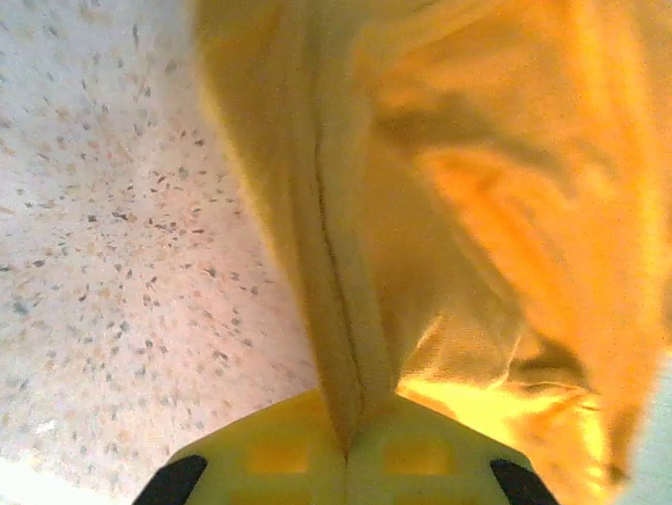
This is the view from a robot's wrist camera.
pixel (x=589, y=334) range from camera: 0.264 metres
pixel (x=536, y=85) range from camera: 0.209 metres
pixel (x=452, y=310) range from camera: 0.209 metres
